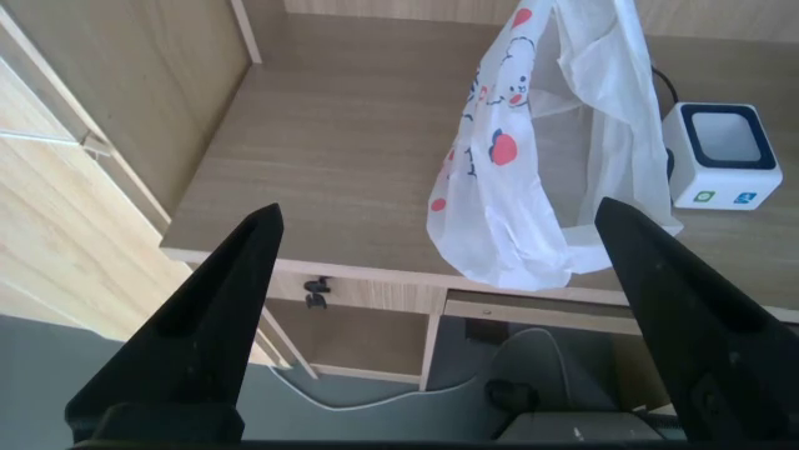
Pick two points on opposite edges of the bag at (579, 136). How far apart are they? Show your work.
Actual size ≈ 23.9 cm
Edge pixels: (444, 162), (660, 121)
Size in pixels = √((660 - 444)² + (162 - 121)²) = 220 px
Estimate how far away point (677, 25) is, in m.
0.669
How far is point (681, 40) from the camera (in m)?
0.681
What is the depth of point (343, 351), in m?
1.003
